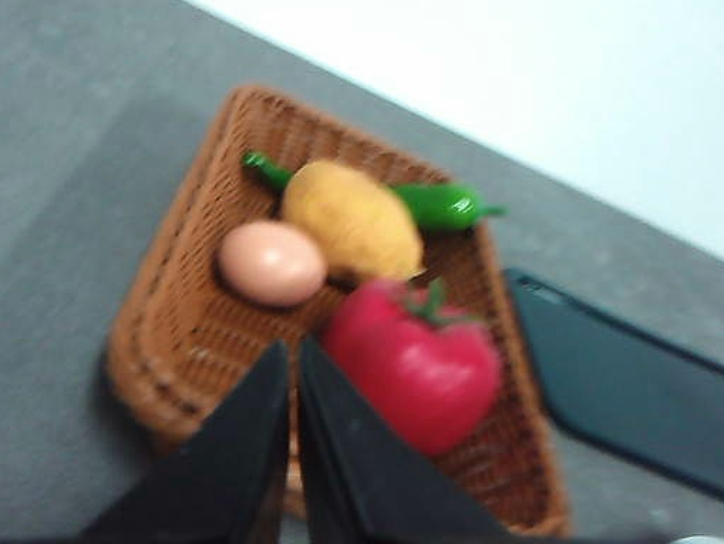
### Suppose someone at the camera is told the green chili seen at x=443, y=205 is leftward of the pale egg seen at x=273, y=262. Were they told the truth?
No

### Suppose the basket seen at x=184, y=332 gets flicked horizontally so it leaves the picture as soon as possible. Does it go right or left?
Left

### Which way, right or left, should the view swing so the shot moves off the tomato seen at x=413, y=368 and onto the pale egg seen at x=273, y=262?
Left

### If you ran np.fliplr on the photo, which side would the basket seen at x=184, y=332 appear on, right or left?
Right

